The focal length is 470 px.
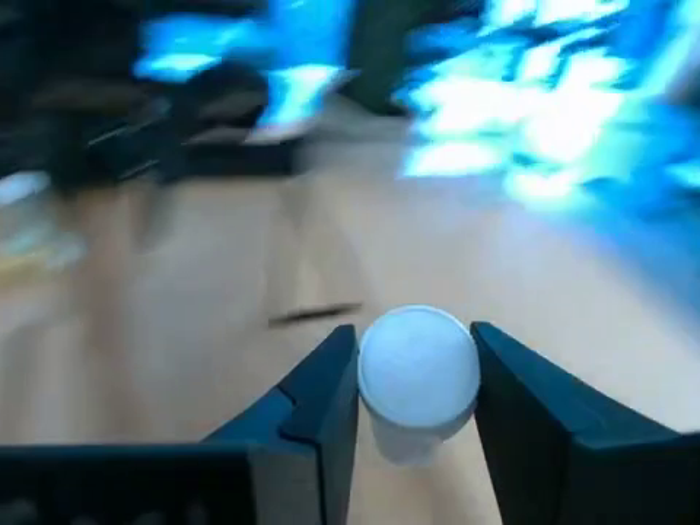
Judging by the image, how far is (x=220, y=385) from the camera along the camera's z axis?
372 millimetres

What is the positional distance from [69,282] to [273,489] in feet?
1.497

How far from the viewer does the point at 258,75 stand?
12.05 inches

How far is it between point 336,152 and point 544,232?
0.335 m

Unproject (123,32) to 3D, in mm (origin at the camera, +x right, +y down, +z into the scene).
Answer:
(-116, -118, 246)

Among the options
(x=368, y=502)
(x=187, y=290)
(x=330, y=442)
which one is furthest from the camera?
(x=187, y=290)

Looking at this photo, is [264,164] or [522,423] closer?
[522,423]

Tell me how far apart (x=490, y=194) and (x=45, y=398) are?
0.617 m

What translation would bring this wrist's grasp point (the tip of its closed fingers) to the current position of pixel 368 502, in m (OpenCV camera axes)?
(-0.003, 0.144, 0.209)

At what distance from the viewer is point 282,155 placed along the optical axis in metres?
0.666

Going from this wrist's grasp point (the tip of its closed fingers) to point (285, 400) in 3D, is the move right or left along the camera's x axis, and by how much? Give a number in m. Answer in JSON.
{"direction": "left", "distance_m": 0.025}

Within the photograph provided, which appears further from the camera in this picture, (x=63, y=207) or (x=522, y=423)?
(x=63, y=207)

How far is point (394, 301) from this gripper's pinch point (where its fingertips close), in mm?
380

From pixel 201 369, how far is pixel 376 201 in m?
0.350

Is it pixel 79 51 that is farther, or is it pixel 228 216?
pixel 228 216

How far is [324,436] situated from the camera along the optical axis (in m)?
0.063

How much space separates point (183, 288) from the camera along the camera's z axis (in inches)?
17.66

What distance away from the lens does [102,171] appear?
1.797ft

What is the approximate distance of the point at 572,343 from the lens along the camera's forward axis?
48.9cm

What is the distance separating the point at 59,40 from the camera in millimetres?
231

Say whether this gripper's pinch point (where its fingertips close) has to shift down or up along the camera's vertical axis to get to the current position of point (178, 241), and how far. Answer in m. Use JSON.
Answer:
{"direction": "up", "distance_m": 0.041}

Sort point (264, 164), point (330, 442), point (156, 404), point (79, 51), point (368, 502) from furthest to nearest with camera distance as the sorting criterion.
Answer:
point (264, 164) → point (156, 404) → point (368, 502) → point (79, 51) → point (330, 442)

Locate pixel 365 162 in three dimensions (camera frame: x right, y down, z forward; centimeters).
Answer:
(2.4, -15.4, 72.9)

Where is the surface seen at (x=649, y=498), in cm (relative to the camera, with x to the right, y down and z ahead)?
(2.9, 2.3, 4.4)

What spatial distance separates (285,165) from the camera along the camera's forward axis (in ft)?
2.118

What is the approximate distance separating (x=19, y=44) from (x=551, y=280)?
54.8 cm

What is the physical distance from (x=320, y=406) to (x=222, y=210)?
0.518m
